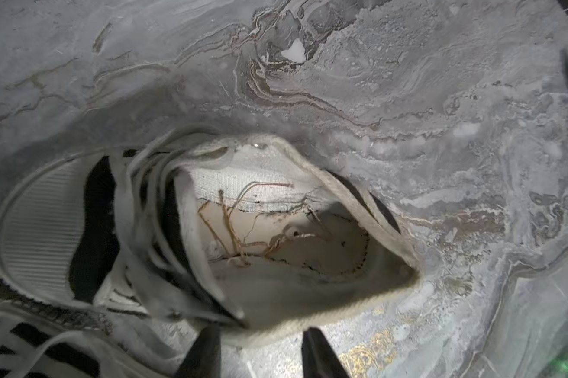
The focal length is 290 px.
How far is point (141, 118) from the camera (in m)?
0.205
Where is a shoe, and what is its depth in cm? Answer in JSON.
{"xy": [213, 231], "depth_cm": 20.9}
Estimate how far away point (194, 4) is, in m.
0.221
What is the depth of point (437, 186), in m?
0.260
